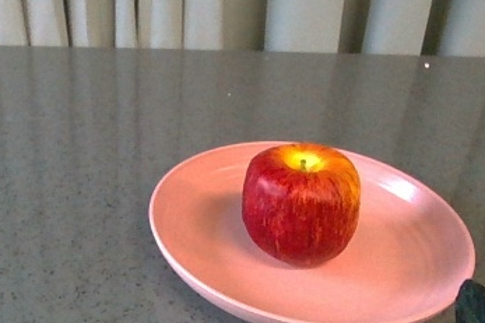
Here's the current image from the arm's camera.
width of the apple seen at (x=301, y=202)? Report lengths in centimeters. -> about 6.6 cm
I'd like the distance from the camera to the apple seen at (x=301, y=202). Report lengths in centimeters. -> about 30.2 cm
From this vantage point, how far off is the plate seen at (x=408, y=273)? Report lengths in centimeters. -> about 33.2 cm
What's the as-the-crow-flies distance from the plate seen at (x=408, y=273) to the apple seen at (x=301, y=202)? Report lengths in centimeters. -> about 9.0 cm
